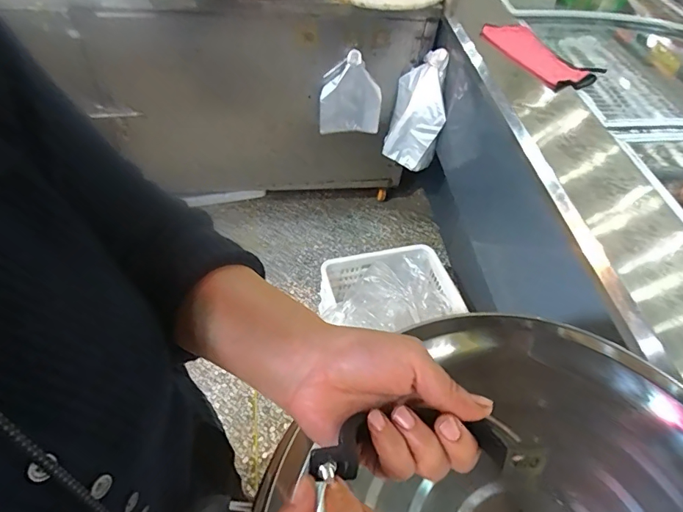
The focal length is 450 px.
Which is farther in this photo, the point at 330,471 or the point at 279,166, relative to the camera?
the point at 279,166

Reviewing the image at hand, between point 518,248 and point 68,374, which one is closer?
point 68,374

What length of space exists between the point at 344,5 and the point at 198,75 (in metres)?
0.53

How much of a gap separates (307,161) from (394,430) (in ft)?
4.75

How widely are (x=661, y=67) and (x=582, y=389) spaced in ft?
6.17

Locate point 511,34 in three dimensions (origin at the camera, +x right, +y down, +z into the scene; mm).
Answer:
(463, -605, 1228)

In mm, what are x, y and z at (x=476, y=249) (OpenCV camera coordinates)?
(461, -24, 1535)

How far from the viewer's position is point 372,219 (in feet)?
6.30

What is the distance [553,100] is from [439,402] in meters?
0.96

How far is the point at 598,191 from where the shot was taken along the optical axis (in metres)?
0.84

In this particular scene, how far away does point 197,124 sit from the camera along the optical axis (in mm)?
1574

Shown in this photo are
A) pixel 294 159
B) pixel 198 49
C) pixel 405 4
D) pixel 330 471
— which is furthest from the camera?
pixel 294 159

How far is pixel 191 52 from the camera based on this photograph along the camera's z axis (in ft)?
4.70

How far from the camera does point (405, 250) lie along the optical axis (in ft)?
4.42

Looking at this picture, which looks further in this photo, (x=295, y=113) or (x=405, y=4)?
(x=295, y=113)

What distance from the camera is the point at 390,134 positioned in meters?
1.48

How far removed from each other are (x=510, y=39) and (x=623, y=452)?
115.1 centimetres

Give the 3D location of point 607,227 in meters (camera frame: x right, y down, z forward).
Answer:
(0.467, -0.051, 0.792)

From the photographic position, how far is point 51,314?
21.3cm

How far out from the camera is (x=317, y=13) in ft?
4.31

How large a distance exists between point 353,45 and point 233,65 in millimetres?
399

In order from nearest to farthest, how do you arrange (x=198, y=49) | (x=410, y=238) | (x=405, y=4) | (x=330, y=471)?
(x=330, y=471), (x=405, y=4), (x=198, y=49), (x=410, y=238)

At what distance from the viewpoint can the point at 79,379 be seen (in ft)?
0.72
